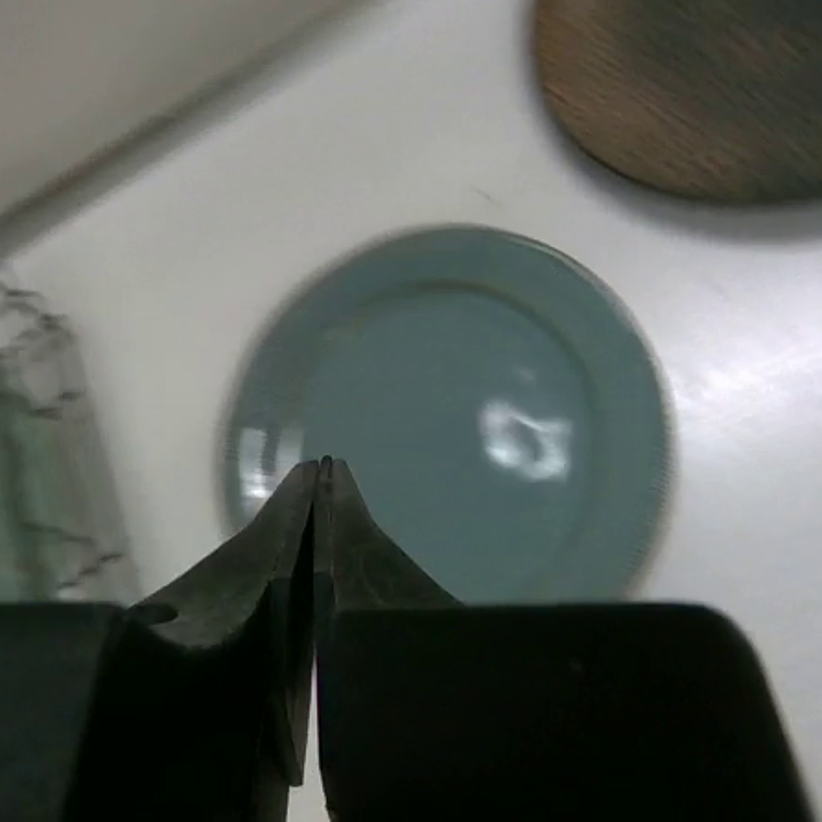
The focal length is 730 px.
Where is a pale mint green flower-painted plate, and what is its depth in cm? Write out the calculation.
Location: (459, 362)
Edge pixels: (259, 345), (665, 473)
Size in pixels = sqrt((665 - 259)^2 + (473 - 345)^2) = 426 px
Actual size ≈ 21.3 cm
Depth = focal length * actual size / size in pixels = 730 * 21.3 / 426 = 36.5 cm
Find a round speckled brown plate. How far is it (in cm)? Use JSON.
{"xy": [751, 67], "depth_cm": 33.1}
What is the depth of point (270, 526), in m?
0.11
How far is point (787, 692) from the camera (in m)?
0.27
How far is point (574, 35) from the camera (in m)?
0.37
